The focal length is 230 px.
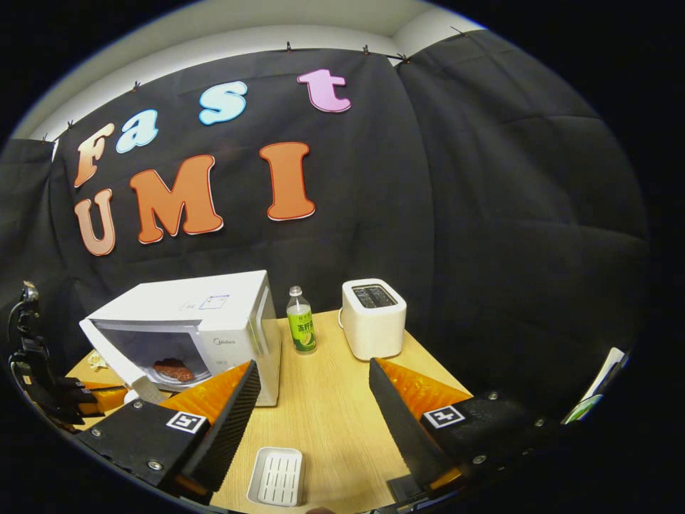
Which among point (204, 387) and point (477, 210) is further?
point (477, 210)

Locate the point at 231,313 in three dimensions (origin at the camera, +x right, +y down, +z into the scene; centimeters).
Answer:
(-16.5, 9.7, 30.5)

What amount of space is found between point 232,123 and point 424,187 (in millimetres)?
732

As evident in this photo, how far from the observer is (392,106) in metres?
0.714

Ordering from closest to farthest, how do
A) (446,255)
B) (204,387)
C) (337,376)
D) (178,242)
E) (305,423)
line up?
(204,387) → (305,423) → (337,376) → (178,242) → (446,255)

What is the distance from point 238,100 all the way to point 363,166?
0.533 metres

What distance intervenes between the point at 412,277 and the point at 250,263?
59.0cm

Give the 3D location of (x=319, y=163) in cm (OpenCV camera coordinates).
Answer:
(-6.6, -34.4, 68.7)

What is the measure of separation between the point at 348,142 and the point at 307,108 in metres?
0.209

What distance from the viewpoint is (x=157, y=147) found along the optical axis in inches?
19.69

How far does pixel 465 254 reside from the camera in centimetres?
77.2

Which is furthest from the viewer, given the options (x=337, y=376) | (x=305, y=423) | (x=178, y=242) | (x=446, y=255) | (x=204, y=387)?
(x=446, y=255)

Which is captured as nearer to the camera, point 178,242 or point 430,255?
point 178,242

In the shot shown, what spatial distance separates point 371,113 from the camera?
697 mm

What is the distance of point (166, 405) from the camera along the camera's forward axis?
0.060 meters

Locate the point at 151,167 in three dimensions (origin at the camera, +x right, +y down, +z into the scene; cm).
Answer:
(-62.4, -35.8, 51.0)

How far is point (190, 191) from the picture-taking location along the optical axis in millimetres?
586

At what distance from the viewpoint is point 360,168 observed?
2.376ft

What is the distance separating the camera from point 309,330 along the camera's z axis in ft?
1.765

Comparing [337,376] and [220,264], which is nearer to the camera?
[337,376]

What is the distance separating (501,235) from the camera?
0.625 metres

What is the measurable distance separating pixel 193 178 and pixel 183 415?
2.499ft

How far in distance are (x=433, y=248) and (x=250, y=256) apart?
2.229ft
